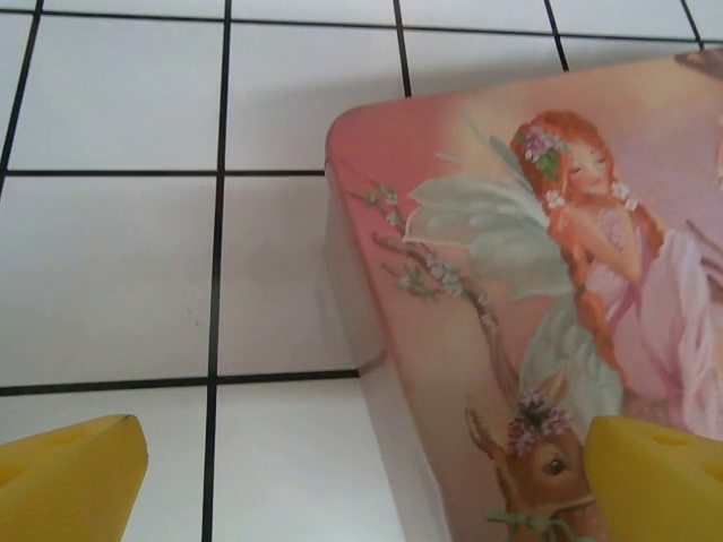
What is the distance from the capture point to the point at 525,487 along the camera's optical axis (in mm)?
99

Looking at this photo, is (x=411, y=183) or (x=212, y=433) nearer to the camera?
(x=411, y=183)

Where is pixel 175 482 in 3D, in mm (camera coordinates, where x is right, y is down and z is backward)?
(-72, 82, -171)

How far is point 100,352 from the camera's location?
0.184 meters

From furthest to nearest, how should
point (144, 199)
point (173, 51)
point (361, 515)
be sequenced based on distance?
1. point (173, 51)
2. point (144, 199)
3. point (361, 515)

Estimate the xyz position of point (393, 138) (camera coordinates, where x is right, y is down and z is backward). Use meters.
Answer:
(0.010, -0.041, -0.138)

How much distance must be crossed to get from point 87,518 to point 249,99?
0.682ft

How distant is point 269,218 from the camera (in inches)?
8.39

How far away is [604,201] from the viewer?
0.433 feet

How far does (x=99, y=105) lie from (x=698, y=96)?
10.25 inches

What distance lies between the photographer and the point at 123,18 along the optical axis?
0.245m

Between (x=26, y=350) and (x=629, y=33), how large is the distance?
37.5cm

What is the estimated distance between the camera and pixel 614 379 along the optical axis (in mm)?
110

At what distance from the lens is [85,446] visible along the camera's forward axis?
0.251 feet

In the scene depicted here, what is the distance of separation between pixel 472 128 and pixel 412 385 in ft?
0.276

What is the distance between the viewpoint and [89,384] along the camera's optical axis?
17.9 centimetres

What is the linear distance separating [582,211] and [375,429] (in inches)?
4.53

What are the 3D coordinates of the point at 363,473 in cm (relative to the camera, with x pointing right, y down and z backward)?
(0.1, 8.2, -18.0)

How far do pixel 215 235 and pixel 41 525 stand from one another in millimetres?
152

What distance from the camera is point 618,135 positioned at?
5.72 inches

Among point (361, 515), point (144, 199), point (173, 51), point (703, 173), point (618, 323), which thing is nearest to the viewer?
point (618, 323)

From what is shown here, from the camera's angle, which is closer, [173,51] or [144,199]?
[144,199]

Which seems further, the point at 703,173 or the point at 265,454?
the point at 265,454
